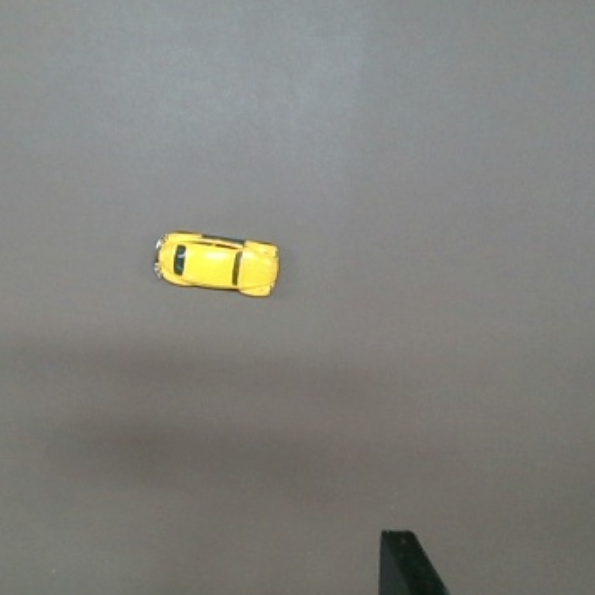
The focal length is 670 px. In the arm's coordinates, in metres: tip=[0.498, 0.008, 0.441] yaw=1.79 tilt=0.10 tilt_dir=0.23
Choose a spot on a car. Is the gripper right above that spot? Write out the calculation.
Car: at (217, 262)
Spot straight below the gripper: (214, 276)
Gap right in the picture ≈ 0.002 m
Gap up in the picture ≈ 0.013 m
Picture right, in the arm's axes = (cos(yaw), sin(yaw)) = (cos(1.79), sin(1.79)) = (-0.217, 0.976)
Picture up, in the arm's axes = (-sin(yaw), cos(yaw)) = (-0.976, -0.217)
Move = gap right × picture right + gap up × picture up = 0.002 × (-0.217, 0.976) + 0.013 × (-0.976, -0.217) = (-0.013, -0.001) m
Goal = tip + move = (0.498, 0.008) + (-0.013, -0.001) = (0.485, 0.007) m
Length of the move = √((-0.013)² + (-0.001)²) = 0.013 m
Lined up (within 0.02 m)? 0.013 < 0.02, so yes
